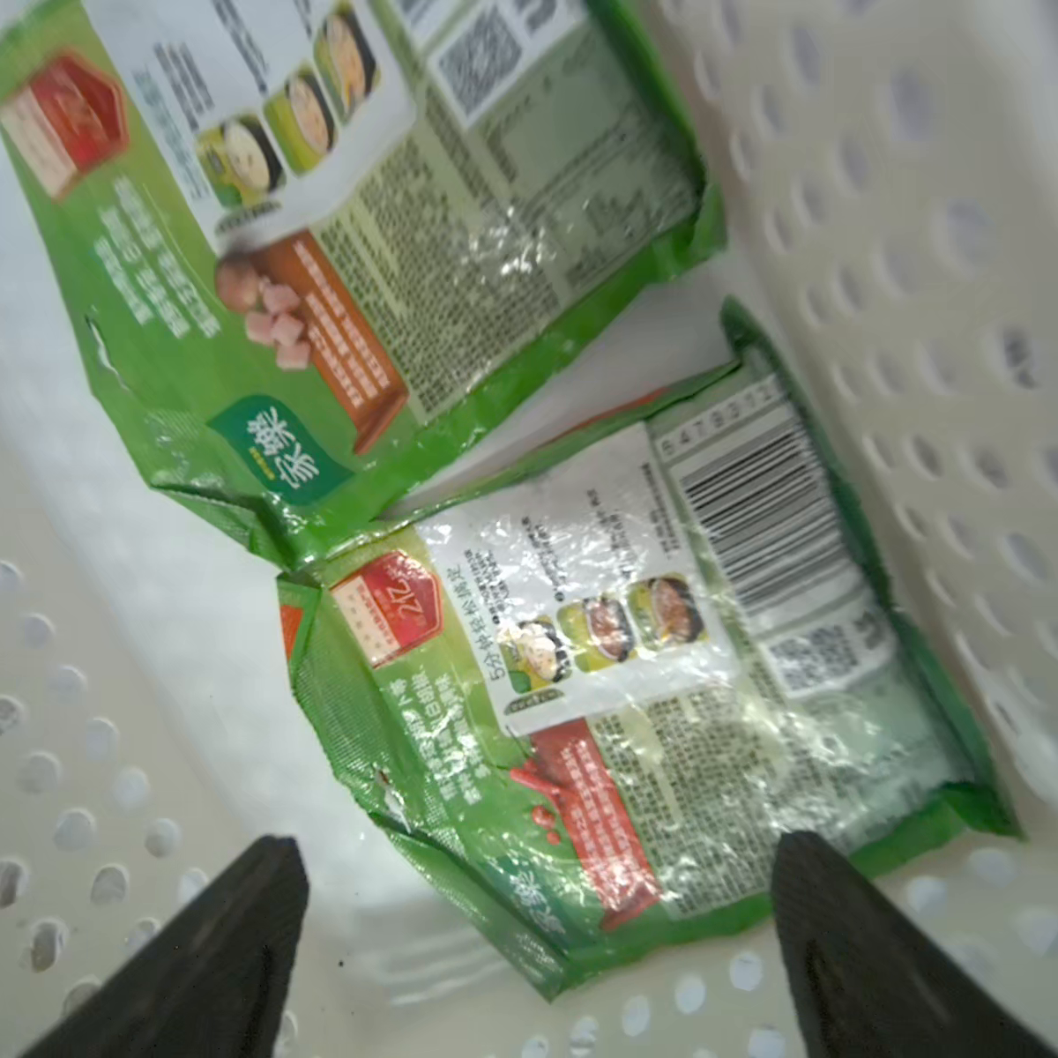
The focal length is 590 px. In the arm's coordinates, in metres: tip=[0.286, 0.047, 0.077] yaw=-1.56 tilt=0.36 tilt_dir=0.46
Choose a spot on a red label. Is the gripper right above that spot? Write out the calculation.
Red label: at (566, 773)
Where the gripper would land: (576, 718)
Gap right in the image ≈ -0.003 m
Gap up in the image ≈ -0.014 m
Image right, in the arm's axes = (cos(yaw), sin(yaw)) = (cos(-1.56), sin(-1.56)) = (0.011, -1.000)
Image up, in the arm's axes = (-sin(yaw), cos(yaw)) = (1.000, 0.011)
Move = gap right × image right + gap up × image up = -0.003 × (0.011, -1.000) + (-0.014) × (1.000, 0.011) = (-0.014, 0.003) m
New position = tip + move = (0.286, 0.047) + (-0.014, 0.003) = (0.272, 0.050) m
Length of the move = √((-0.014)² + 0.003²) = 0.014 m
Lined up (within 0.02 m)? 0.014 < 0.02, so yes
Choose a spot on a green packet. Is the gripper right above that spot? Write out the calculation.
Green packet: at (354, 204)
Where the gripper would land: (576, 718)
Gap right in the image ≈ -0.050 m
Gap up in the image ≈ 0.110 m
Image right, in the arm's axes = (cos(yaw), sin(yaw)) = (cos(-1.56), sin(-1.56)) = (0.011, -1.000)
Image up, in the arm's axes = (-sin(yaw), cos(yaw)) = (1.000, 0.011)
Move = gap right × image right + gap up × image up = -0.050 × (0.011, -1.000) + 0.110 × (1.000, 0.011) = (0.109, 0.051) m
New position = tip + move = (0.286, 0.047) + (0.109, 0.051) = (0.395, 0.098) m
Length of the move = √(0.109² + 0.051²) = 0.120 m
Lined up (within 0.02 m)? 0.120 ≥ 0.02, so no
